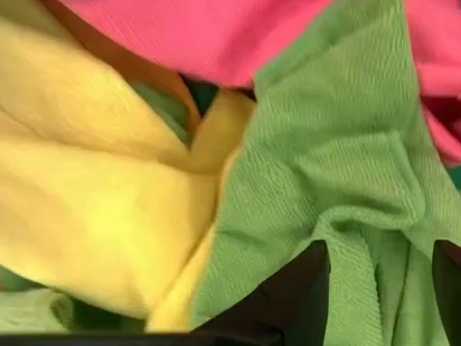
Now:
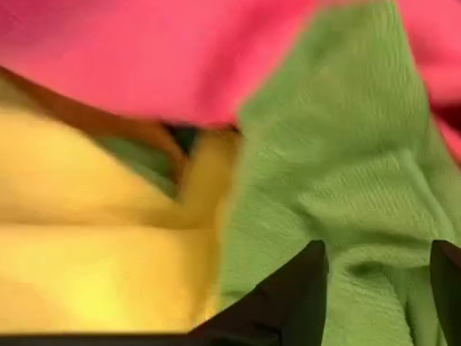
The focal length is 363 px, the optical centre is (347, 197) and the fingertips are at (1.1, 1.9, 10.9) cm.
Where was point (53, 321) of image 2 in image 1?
[72, 234]
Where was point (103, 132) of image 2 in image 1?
[134, 81]
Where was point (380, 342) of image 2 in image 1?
[350, 290]
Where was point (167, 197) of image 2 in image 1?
[180, 142]
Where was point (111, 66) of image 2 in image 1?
[157, 24]
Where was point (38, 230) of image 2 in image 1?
[74, 151]
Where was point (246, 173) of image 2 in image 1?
[255, 129]
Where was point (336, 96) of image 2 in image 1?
[341, 76]
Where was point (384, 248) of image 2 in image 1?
[365, 210]
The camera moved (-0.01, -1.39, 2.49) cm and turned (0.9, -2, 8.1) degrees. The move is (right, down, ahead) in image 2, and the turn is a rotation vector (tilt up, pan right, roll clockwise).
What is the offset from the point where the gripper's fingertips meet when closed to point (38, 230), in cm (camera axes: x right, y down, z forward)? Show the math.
Match in image 1: (74, 151)
Lens distortion: small
Without the rotation = (74, 151) rotated by (-0.9, 2, -8.1) degrees = (90, 195)
Disparity in x = 90 - 38 = 52 px
Pixels from centre = 90 - 347 = -257 px
Depth = (focal length * move right - pixels from centre * move ahead) / disparity = (363 * (-0.01) - (-257) * 2.49) / 52 = (-3.63 - (-639.93)) / 52 = 636.3 / 52 = 12.2 cm
Right of the camera = (x - centre x) * depth / focal length = (38 - 347) * 12.2 / 363 = -10.4 cm
Down from the camera = (y - centre y) * depth / focal length = (230 - 197) * 12.2 / 363 = 1.1 cm
From the fingertips = (right, down, depth) - fingertips = (-10.4, 1.1, 12.2) - (1.1, 1.9, 10.9) = (-11.5, -0.8, 1.3) cm
Would the fingertips close on that exact spot? no
